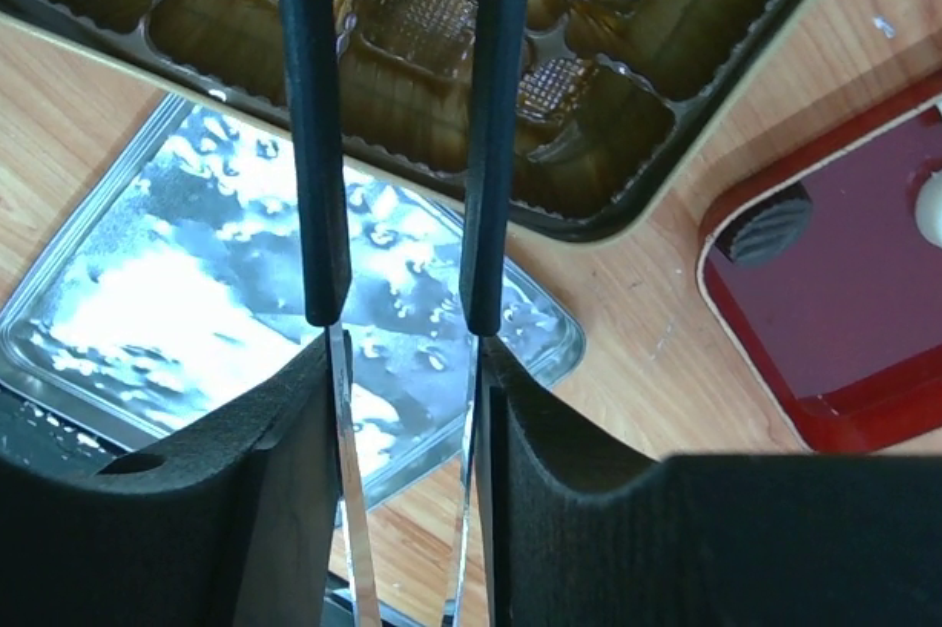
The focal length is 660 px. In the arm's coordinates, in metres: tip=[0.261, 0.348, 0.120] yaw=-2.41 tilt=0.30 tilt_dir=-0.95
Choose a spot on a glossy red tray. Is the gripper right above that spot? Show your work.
Glossy red tray: at (864, 321)
Where the gripper would land: (410, 163)
Error right in the picture ~ 0.191 m
Error up in the picture ~ -0.076 m
Picture right, in the arm's axes = (cos(yaw), sin(yaw)) = (cos(-2.41), sin(-2.41)) = (-0.744, -0.668)
Picture up, in the arm's axes = (-sin(yaw), cos(yaw)) = (0.668, -0.744)
Move = error right * picture right + error up * picture up = 0.191 * (-0.744, -0.668) + (-0.076) * (0.668, -0.744) = (-0.193, -0.071) m
Target = tip + move = (0.261, 0.348) + (-0.193, -0.071) = (0.068, 0.277) m
Length of the move = sqrt((-0.193)**2 + (-0.071)**2) = 0.206 m
Lined up (within 0.02 m)? 0.206 >= 0.02, so no
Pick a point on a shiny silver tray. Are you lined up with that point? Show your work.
Shiny silver tray: at (151, 321)
Where the gripper would land: (410, 163)
Error right in the picture ~ -0.105 m
Error up in the picture ~ -0.068 m
Picture right, in the arm's axes = (cos(yaw), sin(yaw)) = (cos(-2.41), sin(-2.41)) = (-0.744, -0.668)
Picture up, in the arm's axes = (-sin(yaw), cos(yaw)) = (0.668, -0.744)
Move = error right * picture right + error up * picture up = -0.105 * (-0.744, -0.668) + (-0.068) * (0.668, -0.744) = (0.033, 0.121) m
Target = tip + move = (0.261, 0.348) + (0.033, 0.121) = (0.294, 0.469) m
Length of the move = sqrt(0.033**2 + 0.121**2) = 0.125 m
Lined up (within 0.02 m)? 0.125 >= 0.02, so no
